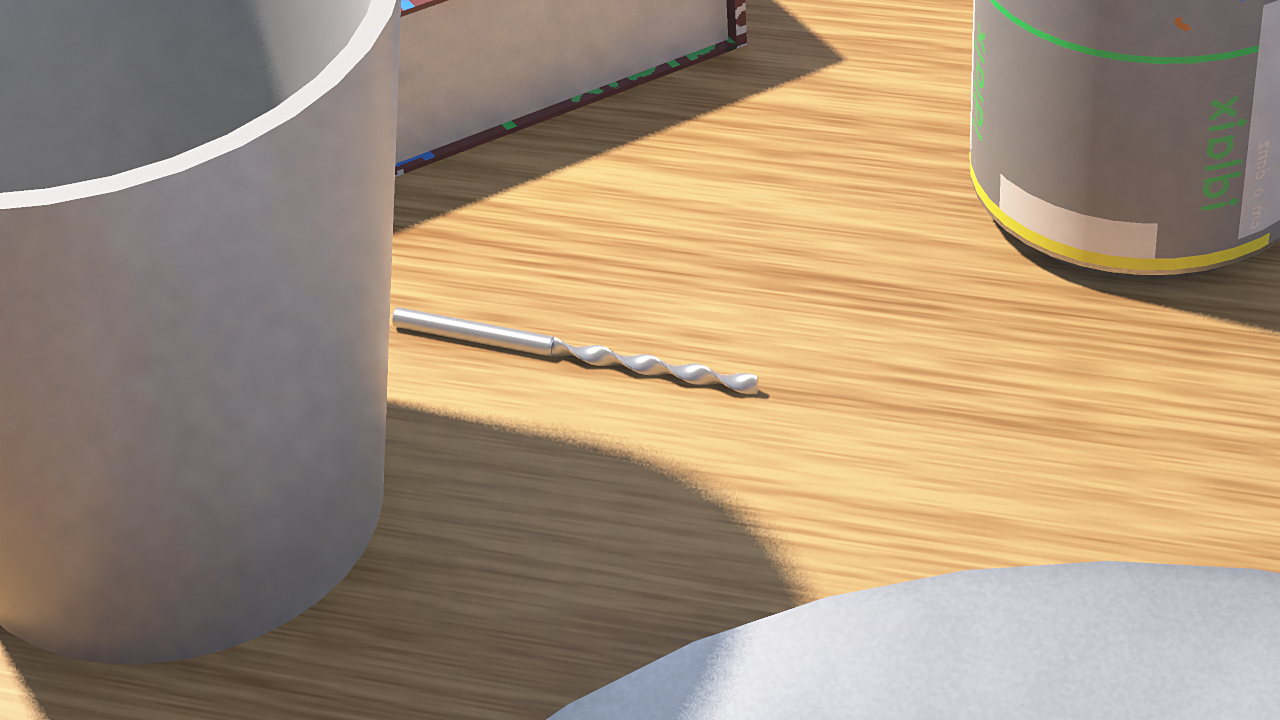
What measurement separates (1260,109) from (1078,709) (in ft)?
0.336

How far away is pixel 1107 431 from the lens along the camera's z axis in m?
0.368

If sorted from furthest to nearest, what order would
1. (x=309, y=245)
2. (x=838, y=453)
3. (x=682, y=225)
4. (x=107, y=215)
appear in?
(x=682, y=225) > (x=838, y=453) > (x=309, y=245) > (x=107, y=215)

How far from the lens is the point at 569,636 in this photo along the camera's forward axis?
0.344 meters

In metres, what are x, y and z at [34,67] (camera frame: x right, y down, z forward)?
(-0.082, -0.040, 0.358)

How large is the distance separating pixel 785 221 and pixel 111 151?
0.347 ft

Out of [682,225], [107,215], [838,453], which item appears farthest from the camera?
[682,225]

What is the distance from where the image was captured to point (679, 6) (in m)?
0.438

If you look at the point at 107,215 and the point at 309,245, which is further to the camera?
the point at 309,245

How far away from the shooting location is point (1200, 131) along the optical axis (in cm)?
37.1

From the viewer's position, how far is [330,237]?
0.310 m

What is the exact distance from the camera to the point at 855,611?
1.062 feet

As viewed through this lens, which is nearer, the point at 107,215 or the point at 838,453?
the point at 107,215

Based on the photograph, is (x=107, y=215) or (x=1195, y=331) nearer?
(x=107, y=215)

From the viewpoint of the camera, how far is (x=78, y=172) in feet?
1.204

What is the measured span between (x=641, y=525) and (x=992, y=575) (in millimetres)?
55

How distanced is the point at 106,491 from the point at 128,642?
3.1 cm

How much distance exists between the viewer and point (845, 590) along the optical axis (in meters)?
0.348

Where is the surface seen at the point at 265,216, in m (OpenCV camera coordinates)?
(-0.042, -0.016, 0.297)

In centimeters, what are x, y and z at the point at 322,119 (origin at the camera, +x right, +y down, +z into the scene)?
(-3.6, -2.7, 29.7)

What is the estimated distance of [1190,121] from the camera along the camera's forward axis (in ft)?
1.213

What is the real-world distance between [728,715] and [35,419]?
0.292 feet
